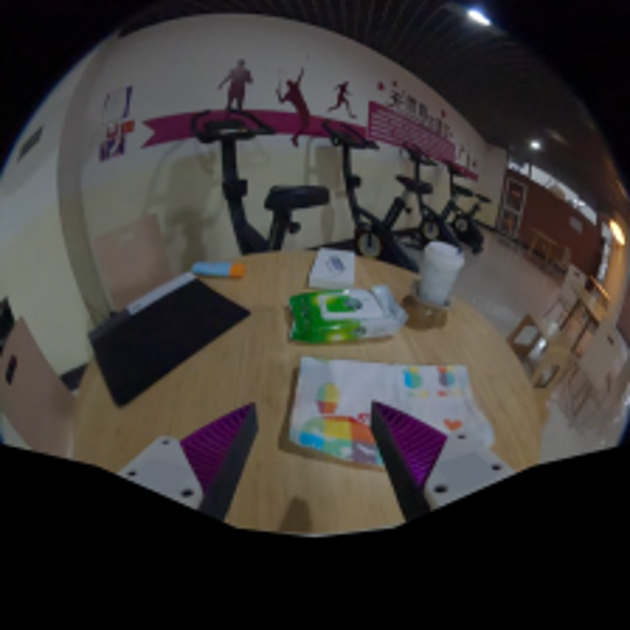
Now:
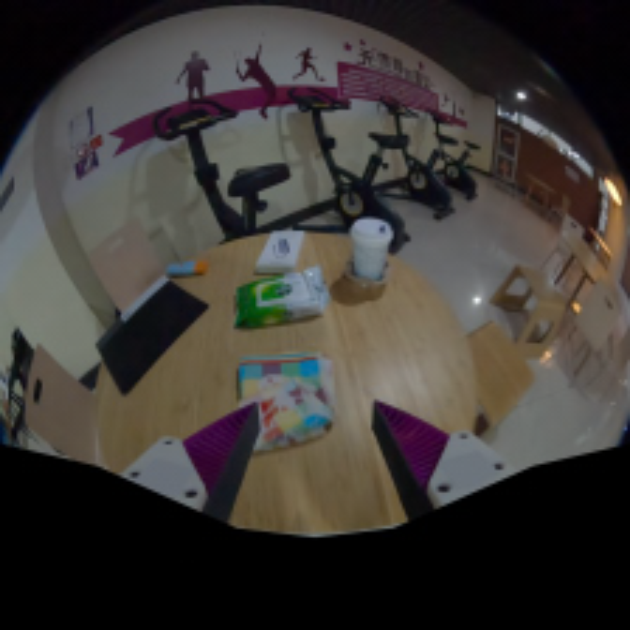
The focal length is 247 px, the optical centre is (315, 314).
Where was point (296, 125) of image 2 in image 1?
[323, 159]
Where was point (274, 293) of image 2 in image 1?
[341, 306]
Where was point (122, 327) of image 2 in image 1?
[129, 319]
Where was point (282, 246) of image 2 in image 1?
[336, 263]
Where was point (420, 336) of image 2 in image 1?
[488, 363]
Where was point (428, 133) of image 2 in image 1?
[443, 184]
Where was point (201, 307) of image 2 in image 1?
[239, 313]
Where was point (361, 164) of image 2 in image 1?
[380, 207]
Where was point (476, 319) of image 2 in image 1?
hidden
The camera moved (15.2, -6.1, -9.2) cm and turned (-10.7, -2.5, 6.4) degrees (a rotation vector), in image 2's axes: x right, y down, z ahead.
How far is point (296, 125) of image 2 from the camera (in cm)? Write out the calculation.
Same point in image 1: (323, 159)
Lens distortion: too large to triangulate
Depth ~ 181.6 cm
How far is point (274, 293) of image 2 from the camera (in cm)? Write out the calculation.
Same point in image 1: (341, 306)
Lens distortion: small
Without the rotation = (341, 306) rotated by (10.7, 2.5, -6.4) degrees = (349, 255)
Parallax in x = 349 - 274 = 75 px
Pixels from centre = 349 - 315 = 34 px
Depth = (focal length * move right - pixels from centre * move ahead) / parallax = (247 * 15.2 - 34 * (-9.2)) / 75 = (3754.4 - (-312.8)) / 75 = 4067.2 / 75 = 54.2 cm
